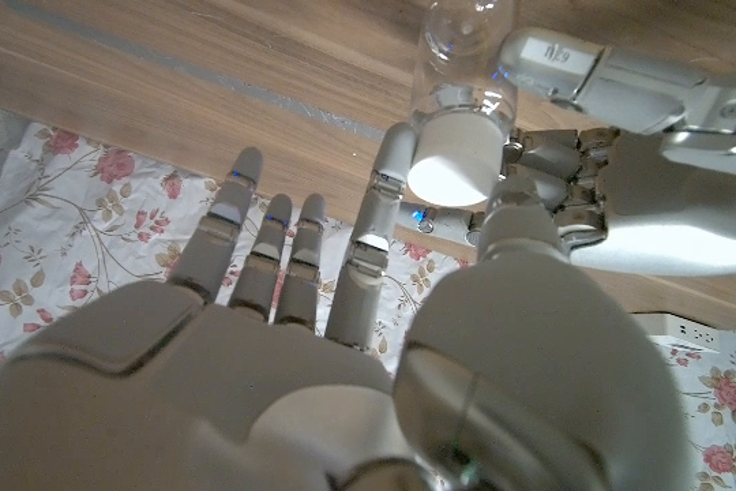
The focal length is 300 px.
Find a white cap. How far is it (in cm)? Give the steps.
Position in the image: (460, 147)
Edges: (416, 150), (499, 167)
Span in the image = √((499 - 416)² + (167 - 150)²) = 85 px
Actual span ≈ 3.8 cm
Distance from the camera = focal length × actual span / span in the image = 300 × 3.8 / 85 = 13.4 cm
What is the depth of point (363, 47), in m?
0.241
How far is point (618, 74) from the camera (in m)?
0.123
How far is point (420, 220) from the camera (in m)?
0.205
